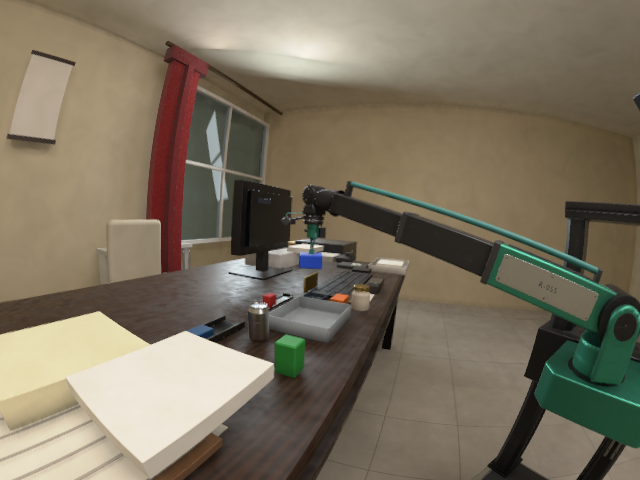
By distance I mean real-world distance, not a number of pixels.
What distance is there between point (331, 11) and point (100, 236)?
304.4 centimetres

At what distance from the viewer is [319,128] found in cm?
424.6

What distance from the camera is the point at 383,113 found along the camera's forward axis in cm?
385.4

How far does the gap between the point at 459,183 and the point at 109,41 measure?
472.4cm

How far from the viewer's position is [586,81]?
168.2 cm

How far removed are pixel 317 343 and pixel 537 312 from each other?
403.9 cm

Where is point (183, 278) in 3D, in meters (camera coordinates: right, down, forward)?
(-0.754, 0.213, 1.374)

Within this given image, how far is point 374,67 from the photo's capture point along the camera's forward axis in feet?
9.160

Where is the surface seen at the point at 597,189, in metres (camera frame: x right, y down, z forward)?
(4.316, -0.785, 2.631)

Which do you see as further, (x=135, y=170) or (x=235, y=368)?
(x=135, y=170)

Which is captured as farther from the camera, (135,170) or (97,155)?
(135,170)

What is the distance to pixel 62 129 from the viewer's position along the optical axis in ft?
5.039

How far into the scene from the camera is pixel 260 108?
4325mm

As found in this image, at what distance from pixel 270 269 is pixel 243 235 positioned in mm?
399

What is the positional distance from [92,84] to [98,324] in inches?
105.39

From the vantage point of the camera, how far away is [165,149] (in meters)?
2.278

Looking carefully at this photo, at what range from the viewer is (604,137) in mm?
2466

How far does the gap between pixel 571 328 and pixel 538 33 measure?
262.3cm

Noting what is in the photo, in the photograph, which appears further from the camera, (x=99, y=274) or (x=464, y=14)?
(x=99, y=274)

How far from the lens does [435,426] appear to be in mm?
1222

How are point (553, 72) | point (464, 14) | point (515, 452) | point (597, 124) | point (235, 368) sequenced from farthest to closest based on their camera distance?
point (597, 124) → point (553, 72) → point (464, 14) → point (515, 452) → point (235, 368)

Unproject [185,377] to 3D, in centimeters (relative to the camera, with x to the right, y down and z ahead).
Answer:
(-20.3, 20.8, 34.3)

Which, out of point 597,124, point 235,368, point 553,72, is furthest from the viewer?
point 597,124
